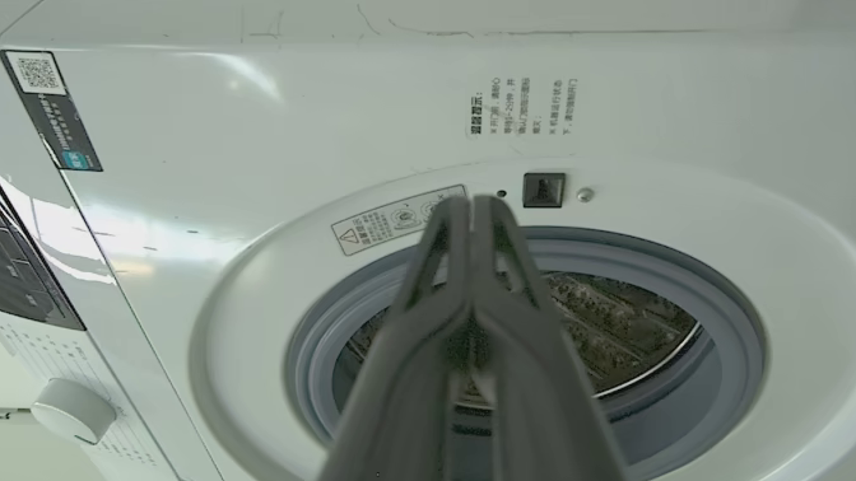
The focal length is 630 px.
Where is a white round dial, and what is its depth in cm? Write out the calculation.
Pixel: (74, 412)
Endpoints: (42, 391), (103, 432)
Apparent size = √((103 - 42)² + (432 - 391)²) = 73 px
Real size ≈ 5.2 cm
Depth = focal length × real size / apparent size = 630 × 5.2 / 73 = 44.9 cm
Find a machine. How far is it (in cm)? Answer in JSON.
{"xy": [843, 73], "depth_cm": 27.2}
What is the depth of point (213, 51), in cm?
26.7
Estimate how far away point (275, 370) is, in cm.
44.3
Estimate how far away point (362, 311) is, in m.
0.39
